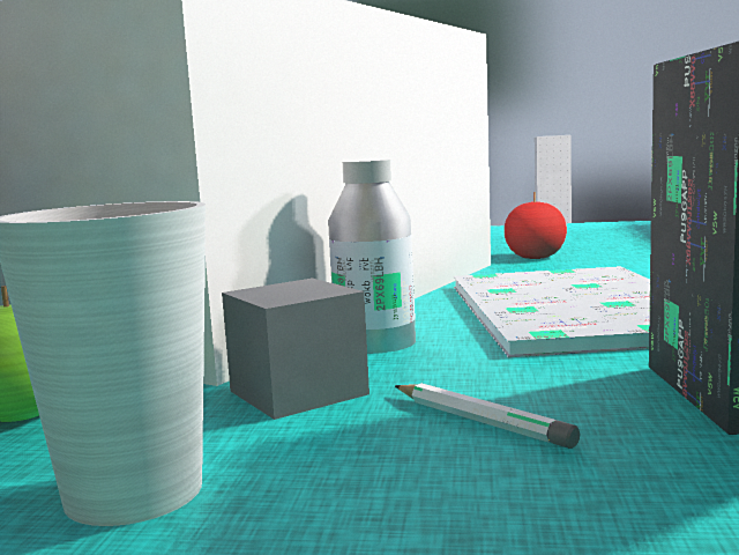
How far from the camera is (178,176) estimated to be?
0.398 meters

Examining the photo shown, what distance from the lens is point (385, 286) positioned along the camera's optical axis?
45.2cm

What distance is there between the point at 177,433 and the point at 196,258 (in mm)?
62

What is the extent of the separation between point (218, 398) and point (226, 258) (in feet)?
0.251

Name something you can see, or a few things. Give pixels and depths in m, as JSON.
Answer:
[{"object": "bottle", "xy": [374, 252], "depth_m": 0.447}, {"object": "cup", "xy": [113, 350], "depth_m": 0.246}, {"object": "pencil", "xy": [494, 414], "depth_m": 0.330}, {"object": "block", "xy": [296, 346], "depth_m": 0.358}]

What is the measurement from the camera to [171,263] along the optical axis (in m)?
0.252

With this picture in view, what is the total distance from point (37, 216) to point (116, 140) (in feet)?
0.476

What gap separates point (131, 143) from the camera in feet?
1.351

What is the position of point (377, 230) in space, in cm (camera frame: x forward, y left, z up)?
(44.5, -0.4, 2.8)

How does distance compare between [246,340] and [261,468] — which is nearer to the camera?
[261,468]

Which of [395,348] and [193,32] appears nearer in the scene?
[193,32]

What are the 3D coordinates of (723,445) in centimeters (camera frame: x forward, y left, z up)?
(30.2, -14.2, -6.7)

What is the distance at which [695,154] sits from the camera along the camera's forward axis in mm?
330

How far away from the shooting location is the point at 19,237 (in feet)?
0.780

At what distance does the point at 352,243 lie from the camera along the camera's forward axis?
0.448 metres

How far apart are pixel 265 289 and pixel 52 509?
15.3cm

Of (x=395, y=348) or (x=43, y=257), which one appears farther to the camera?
(x=395, y=348)

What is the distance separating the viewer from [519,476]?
0.932 ft
